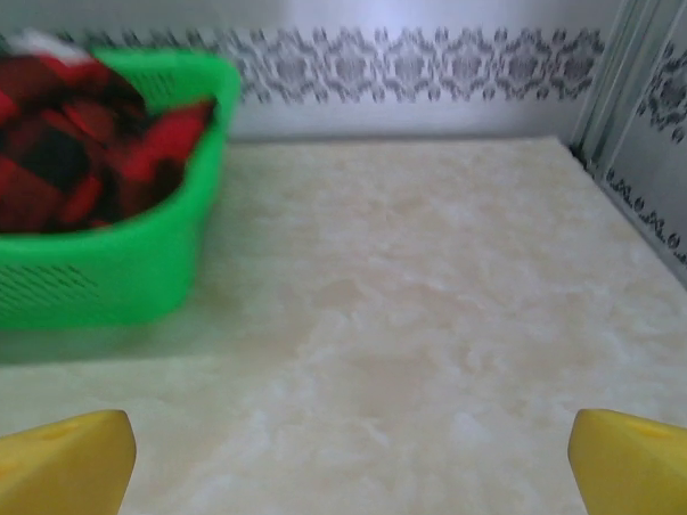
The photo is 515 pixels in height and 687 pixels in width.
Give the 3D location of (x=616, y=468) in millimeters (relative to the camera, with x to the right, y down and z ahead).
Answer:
(49, 38, 78)

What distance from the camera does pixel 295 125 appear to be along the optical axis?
19.29 inches

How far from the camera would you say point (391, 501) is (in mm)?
213

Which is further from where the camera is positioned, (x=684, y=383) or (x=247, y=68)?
(x=247, y=68)

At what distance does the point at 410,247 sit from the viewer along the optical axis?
352 millimetres

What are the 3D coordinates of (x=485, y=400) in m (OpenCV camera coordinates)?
(0.082, 0.082, 0.254)

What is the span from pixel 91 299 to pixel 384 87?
34.8 cm

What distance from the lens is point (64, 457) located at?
0.237ft

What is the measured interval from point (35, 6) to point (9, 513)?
1.592 ft

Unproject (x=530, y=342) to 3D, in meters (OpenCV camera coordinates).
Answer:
(0.120, 0.055, 0.284)

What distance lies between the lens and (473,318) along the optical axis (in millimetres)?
299

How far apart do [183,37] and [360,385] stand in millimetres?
366

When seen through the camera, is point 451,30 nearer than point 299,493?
No

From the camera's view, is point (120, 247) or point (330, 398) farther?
point (330, 398)

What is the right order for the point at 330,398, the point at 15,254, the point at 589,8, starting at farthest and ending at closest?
the point at 589,8 > the point at 330,398 > the point at 15,254

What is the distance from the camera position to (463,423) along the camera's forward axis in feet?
0.799

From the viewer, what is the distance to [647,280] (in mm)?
326

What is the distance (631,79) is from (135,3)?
19.06 inches

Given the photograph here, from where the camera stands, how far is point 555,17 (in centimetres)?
43.4

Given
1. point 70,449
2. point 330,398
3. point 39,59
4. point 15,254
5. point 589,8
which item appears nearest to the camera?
point 70,449

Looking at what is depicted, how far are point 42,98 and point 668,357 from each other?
0.449 meters

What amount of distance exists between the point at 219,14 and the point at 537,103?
0.341m

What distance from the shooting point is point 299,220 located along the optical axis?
0.378m
